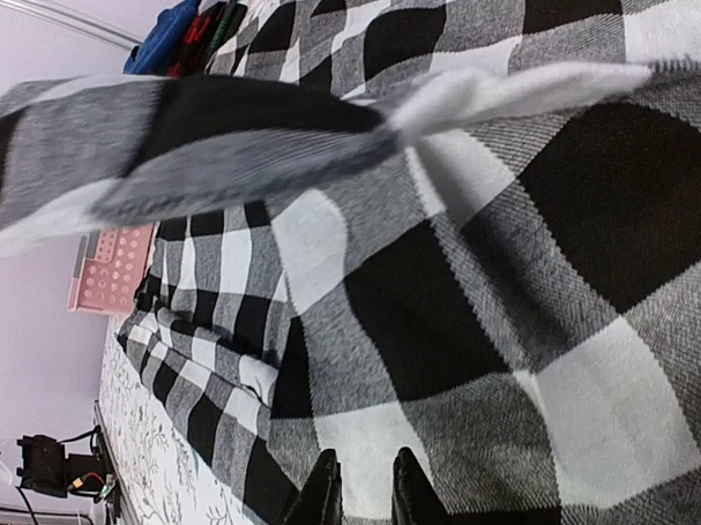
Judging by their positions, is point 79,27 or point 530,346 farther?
point 79,27

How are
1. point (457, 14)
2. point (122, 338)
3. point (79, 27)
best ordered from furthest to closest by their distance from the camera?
point (79, 27) → point (122, 338) → point (457, 14)

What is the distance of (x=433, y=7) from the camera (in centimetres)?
15.8

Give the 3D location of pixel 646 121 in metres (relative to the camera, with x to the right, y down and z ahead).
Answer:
(0.078, -0.037, 0.079)

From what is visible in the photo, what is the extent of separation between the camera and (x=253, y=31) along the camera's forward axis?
311 millimetres

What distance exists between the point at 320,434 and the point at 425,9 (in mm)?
192

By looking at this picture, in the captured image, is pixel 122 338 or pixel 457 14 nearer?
pixel 457 14

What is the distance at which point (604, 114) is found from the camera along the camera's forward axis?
0.09m

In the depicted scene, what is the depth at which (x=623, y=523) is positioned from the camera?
6.5 cm

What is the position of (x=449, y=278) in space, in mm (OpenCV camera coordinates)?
(29, 5, 113)

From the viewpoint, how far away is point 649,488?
6.3cm

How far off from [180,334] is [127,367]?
27.6 cm

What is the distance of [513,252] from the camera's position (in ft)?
0.34

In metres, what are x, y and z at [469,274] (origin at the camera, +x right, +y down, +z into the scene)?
(0.034, 0.003, 0.109)

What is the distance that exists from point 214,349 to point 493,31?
0.21 meters

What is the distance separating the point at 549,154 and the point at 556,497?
0.310ft

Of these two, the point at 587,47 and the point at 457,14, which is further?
the point at 457,14

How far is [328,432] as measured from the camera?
0.13m

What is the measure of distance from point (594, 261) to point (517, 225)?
25 millimetres

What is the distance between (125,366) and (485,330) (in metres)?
0.51

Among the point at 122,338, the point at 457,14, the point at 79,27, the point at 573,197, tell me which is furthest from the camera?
the point at 79,27

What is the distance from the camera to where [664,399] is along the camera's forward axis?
6.6cm

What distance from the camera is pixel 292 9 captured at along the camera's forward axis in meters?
0.25
